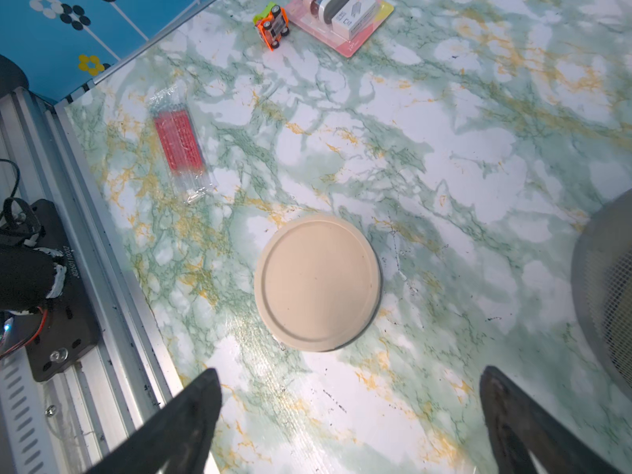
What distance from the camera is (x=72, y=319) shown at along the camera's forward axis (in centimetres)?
30.5

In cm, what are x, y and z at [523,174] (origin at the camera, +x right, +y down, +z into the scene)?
(22.4, -6.3, 26.4)

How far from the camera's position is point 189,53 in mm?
402

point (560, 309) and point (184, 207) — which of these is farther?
point (184, 207)

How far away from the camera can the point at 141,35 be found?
0.449 metres

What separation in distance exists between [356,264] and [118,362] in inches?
10.97

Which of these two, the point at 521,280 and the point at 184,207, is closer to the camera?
the point at 521,280

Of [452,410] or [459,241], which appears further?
[459,241]

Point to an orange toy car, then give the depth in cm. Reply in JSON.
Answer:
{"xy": [272, 25], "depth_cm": 35.5}

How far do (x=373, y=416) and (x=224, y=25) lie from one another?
0.511 meters

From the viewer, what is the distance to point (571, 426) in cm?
20.6

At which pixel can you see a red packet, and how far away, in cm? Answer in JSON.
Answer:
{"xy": [180, 144], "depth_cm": 35.8}

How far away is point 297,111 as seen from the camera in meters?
0.339

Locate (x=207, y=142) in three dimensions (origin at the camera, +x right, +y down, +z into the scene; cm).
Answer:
(-13.6, -11.3, 35.2)

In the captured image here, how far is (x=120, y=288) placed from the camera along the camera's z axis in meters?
0.320

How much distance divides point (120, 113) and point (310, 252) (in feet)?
1.251

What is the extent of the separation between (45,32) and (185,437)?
0.567 m

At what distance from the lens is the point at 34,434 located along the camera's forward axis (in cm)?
29.4

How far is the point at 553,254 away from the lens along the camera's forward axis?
0.240 metres
